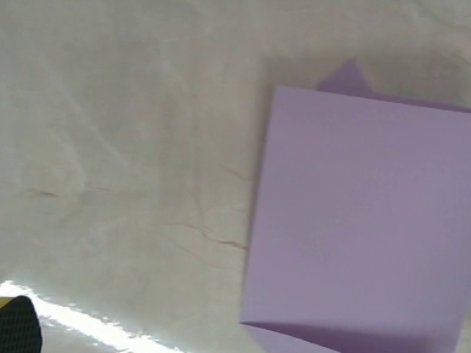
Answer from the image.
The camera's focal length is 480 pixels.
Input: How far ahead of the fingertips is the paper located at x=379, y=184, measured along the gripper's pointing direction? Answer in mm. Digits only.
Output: 107
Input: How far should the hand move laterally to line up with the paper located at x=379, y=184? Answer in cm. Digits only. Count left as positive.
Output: -5.1
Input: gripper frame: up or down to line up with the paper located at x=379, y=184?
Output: down
